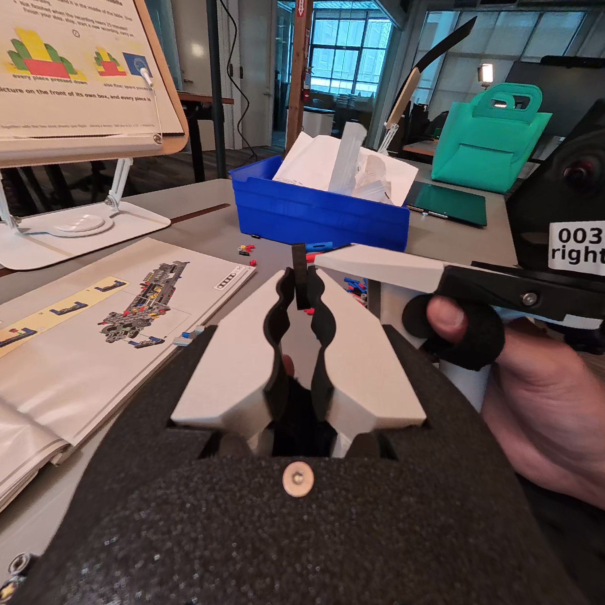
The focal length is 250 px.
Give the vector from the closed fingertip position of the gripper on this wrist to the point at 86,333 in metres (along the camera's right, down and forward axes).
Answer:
(-0.208, 0.044, 0.092)

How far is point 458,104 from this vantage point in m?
0.98

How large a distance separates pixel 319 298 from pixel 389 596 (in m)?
0.09

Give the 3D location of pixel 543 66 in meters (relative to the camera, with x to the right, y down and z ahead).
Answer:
(4.026, -3.942, 4.242)

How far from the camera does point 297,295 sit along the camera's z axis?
14.2 cm

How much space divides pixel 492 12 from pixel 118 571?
27.583 feet

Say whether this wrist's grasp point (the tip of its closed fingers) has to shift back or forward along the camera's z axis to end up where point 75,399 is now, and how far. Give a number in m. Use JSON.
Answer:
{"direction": "forward", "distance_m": 0.042}

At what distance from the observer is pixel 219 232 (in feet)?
1.51

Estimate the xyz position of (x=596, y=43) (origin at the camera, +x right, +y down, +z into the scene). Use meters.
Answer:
(5.036, -4.426, 4.345)

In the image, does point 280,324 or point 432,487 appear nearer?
point 432,487

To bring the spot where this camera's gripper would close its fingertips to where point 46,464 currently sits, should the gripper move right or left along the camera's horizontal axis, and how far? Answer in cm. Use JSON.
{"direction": "left", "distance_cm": 16.5}

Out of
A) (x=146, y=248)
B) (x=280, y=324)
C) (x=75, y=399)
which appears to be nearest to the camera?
(x=280, y=324)

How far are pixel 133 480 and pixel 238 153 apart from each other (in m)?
5.35

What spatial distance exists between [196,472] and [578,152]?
0.23 m

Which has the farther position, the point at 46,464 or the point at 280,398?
the point at 46,464

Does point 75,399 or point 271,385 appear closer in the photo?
point 271,385

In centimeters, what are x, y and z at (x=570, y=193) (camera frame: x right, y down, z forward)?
(15.8, -6.4, 14.9)

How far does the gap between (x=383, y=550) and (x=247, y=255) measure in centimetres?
39.3

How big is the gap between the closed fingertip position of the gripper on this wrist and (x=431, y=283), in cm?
6.9

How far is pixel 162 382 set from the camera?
0.07 meters

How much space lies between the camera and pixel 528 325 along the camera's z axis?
0.460 ft

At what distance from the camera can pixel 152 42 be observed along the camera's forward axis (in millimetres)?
360

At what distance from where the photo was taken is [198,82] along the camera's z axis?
3874 mm

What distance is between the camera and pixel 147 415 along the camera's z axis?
65 millimetres

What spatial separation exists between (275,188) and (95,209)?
0.34m

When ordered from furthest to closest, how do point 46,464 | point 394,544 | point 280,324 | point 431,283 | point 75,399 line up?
point 75,399 → point 46,464 → point 431,283 → point 280,324 → point 394,544

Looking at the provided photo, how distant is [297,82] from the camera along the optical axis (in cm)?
364.4
